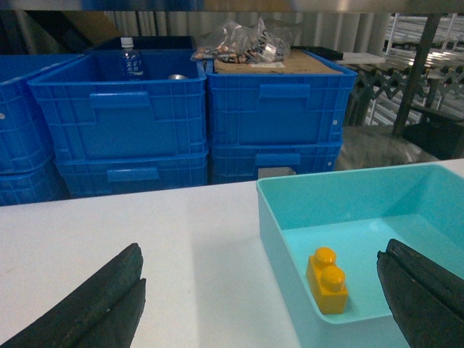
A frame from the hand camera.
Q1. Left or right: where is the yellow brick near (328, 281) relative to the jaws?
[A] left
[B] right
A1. B

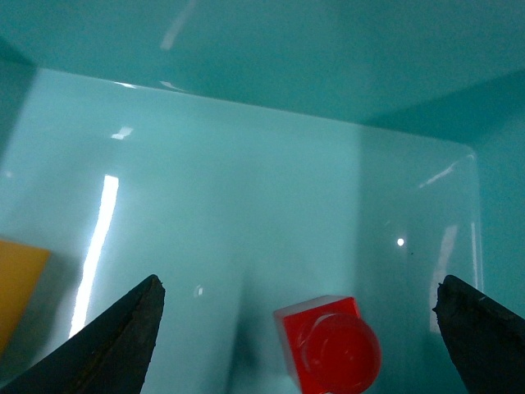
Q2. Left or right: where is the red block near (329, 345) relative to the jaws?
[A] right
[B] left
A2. A

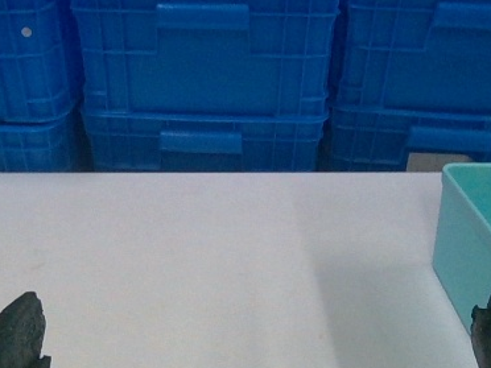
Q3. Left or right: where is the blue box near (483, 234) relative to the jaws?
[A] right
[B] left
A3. A

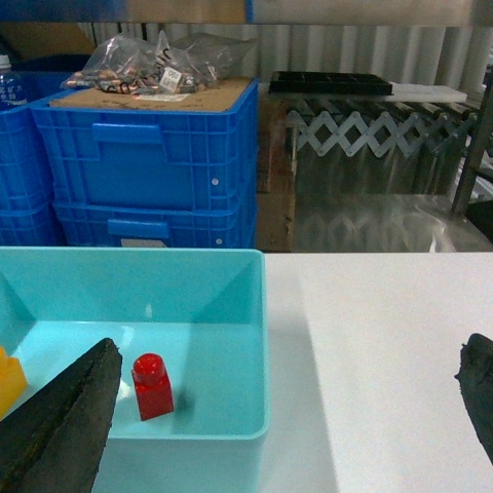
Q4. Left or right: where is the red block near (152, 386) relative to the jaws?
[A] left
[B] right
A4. A

